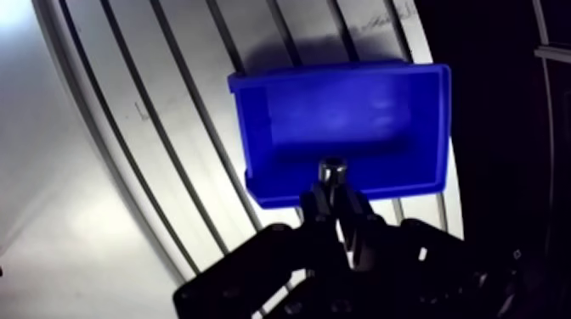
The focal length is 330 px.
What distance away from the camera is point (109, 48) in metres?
0.29

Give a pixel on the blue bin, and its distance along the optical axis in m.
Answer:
(357,119), 0.298 m

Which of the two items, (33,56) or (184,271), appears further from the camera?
(184,271)

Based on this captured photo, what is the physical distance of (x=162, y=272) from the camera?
37.6 centimetres

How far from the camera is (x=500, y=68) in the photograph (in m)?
1.09

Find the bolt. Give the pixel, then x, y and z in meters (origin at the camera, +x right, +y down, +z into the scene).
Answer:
(331, 170), at (0.030, 0.004, 0.165)

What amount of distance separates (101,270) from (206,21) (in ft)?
1.13

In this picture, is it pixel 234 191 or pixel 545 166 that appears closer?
pixel 234 191

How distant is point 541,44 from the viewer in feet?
3.34

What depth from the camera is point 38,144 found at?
0.32 m

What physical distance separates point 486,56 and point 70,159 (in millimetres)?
1417

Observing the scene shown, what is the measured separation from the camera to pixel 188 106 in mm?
305

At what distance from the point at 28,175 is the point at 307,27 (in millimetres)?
380

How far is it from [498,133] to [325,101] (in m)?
1.31

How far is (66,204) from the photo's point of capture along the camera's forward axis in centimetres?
34.9

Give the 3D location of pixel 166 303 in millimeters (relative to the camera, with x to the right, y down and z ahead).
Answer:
(-144, 191, 396)

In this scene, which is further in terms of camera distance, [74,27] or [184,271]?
[184,271]

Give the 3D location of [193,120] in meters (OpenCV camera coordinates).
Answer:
(-0.078, -0.042, 0.310)

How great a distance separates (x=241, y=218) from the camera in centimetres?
34.7
